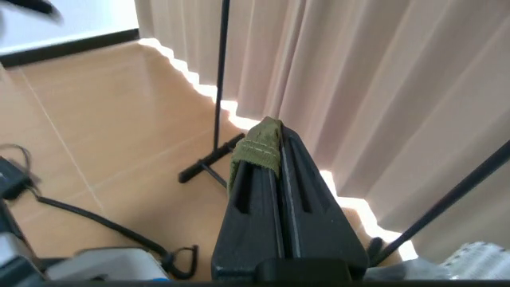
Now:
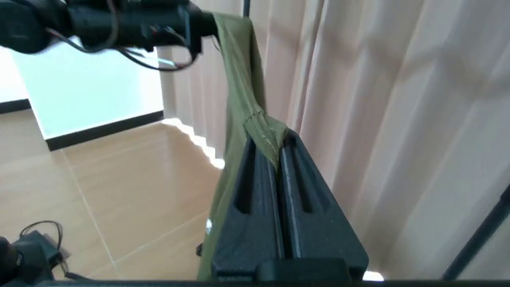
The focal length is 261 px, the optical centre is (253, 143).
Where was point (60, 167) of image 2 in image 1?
[20, 88]
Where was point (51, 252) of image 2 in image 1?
[17, 178]
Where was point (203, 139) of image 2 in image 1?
[184, 63]
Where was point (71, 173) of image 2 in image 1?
[34, 95]
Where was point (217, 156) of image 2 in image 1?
[201, 82]
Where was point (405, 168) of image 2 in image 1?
[412, 94]
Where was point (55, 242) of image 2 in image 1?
[22, 167]
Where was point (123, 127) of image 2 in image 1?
[92, 45]
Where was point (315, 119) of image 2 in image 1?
[316, 34]
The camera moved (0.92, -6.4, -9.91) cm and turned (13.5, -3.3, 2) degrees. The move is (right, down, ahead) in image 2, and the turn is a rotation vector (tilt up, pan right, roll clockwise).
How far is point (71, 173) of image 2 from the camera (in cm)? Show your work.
Match in image 1: (34, 95)
Lens distortion: small
With the camera's turn undone = (34, 95) rotated by (-13.5, 3.3, -2) degrees = (60, 165)
Parallax in x = 60 - 71 = -11 px
Pixels from centre = 60 - 253 = -193 px
Depth = (focal length * move right - pixels from centre * move ahead) / parallax = (261 * 0.92 - (-193) * (-9.91)) / (-11) = (240.12 - 1912.63) / (-11) = -1672.51 / (-11) = 152.0 cm
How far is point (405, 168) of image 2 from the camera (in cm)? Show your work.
Match in image 1: (412, 94)
Lens distortion: small
With the camera's turn undone = (412, 94) rotated by (-13.5, 3.3, -2) degrees = (429, 150)
Parallax in x = 429 - 405 = 24 px
Pixels from centre = 429 - 253 = 176 px
Depth = (focal length * move right - pixels from centre * move ahead) / parallax = (261 * 0.92 - 176 * (-9.91)) / 24 = (240.12 - (-1744.16)) / 24 = 1984.28 / 24 = 82.7 cm
